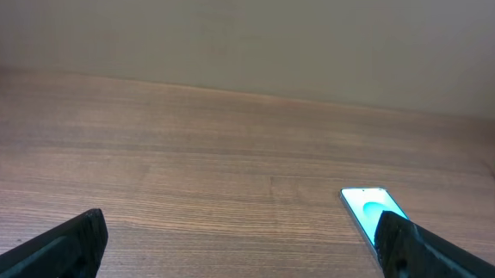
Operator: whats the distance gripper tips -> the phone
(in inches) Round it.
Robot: Distance is 12 inches.
